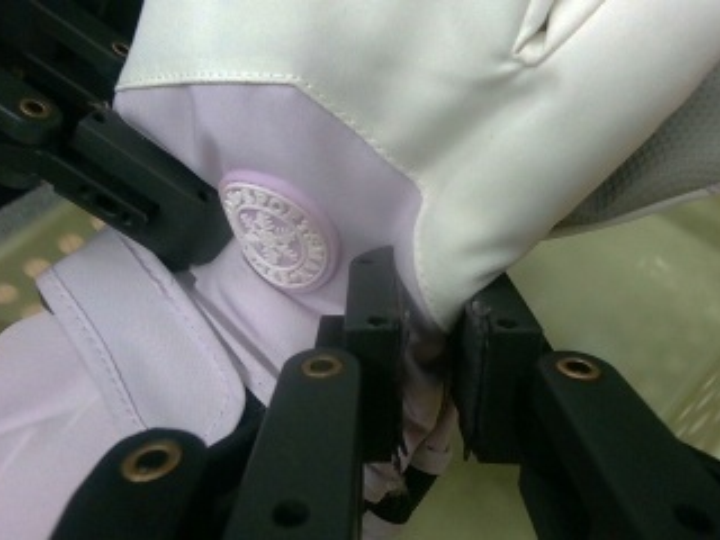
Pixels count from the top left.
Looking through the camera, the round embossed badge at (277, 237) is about 0.096 meters away.
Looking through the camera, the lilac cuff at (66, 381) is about 0.106 meters away.
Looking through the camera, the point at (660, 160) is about 0.085 meters away.
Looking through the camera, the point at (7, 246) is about 0.189 meters away.
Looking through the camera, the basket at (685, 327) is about 0.197 meters away.
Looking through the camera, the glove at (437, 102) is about 0.076 meters away.
